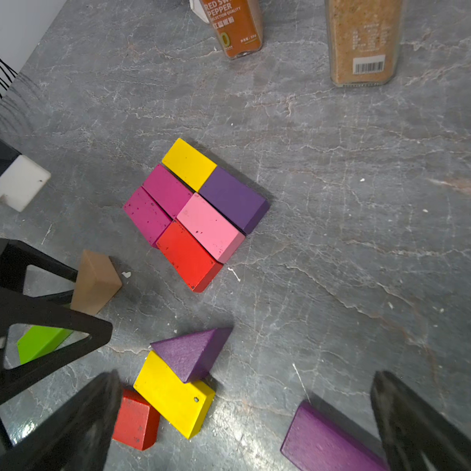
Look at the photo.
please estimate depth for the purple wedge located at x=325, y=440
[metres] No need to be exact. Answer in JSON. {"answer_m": 0.15}
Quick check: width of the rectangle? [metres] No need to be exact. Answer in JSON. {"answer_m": 0.03}
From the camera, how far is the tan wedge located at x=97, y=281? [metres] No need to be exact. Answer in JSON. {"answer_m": 0.24}
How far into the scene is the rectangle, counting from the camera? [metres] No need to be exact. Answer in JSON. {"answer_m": 0.23}
